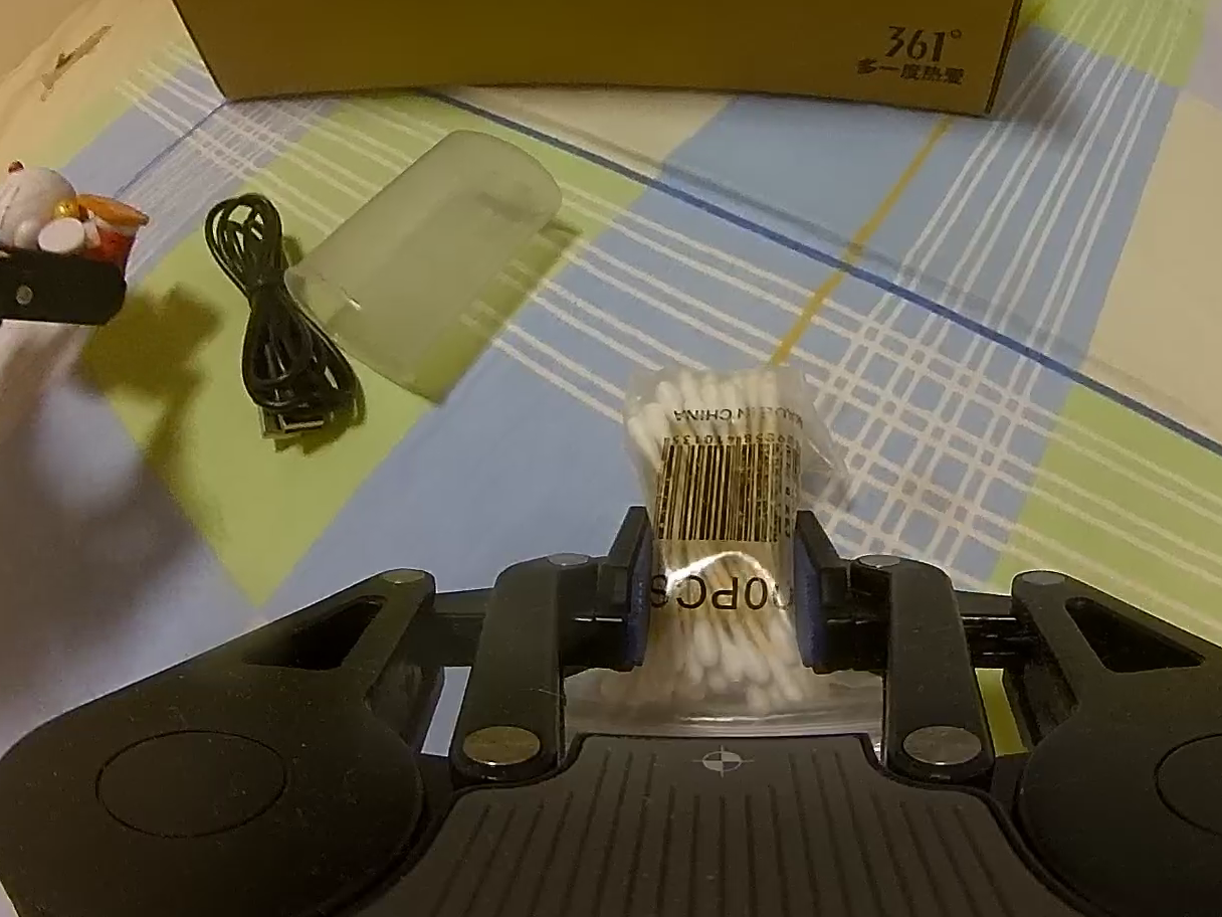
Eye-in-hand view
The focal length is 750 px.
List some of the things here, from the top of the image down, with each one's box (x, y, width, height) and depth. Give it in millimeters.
- translucent plastic cup: [286, 132, 275, 268], 210 mm
- black coiled cable: [204, 193, 156, 242], 176 mm

